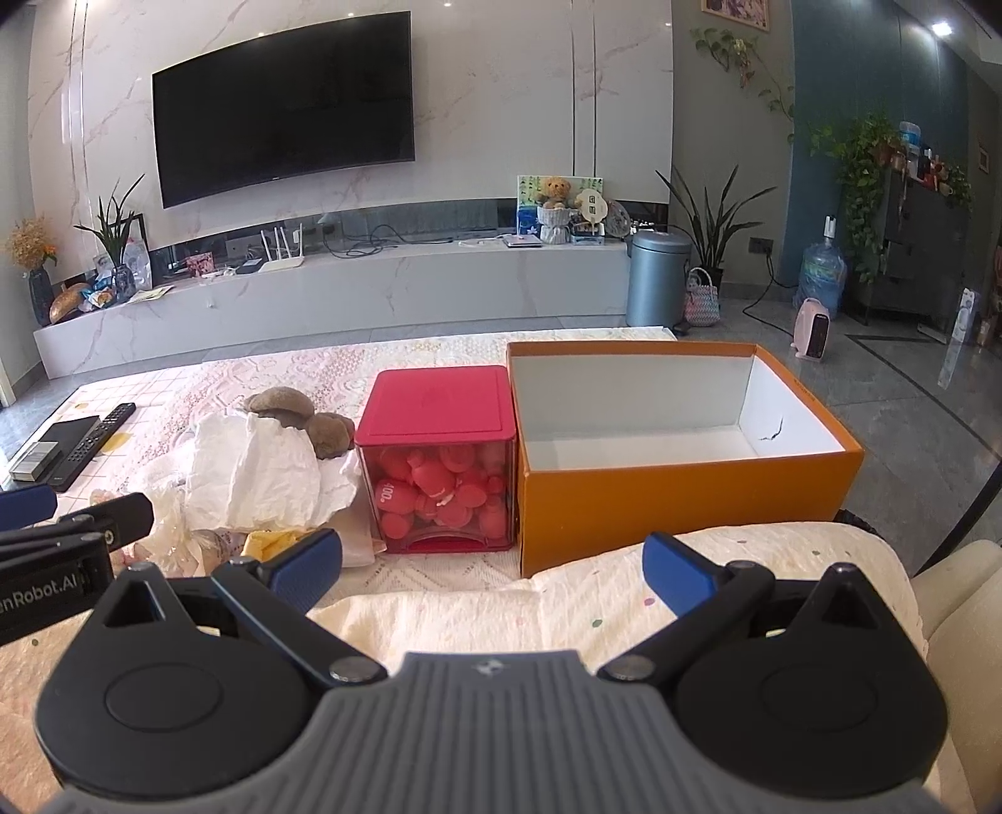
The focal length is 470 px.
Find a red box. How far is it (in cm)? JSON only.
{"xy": [436, 431], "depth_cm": 33.9}
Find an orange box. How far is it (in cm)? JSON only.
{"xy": [638, 439], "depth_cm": 52.0}
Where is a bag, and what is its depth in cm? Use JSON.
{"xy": [701, 298], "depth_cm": 184.1}
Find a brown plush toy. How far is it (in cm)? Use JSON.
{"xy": [332, 433], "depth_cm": 43.7}
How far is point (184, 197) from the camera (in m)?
1.588
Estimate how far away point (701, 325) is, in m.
1.898
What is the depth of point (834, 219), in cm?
187.3
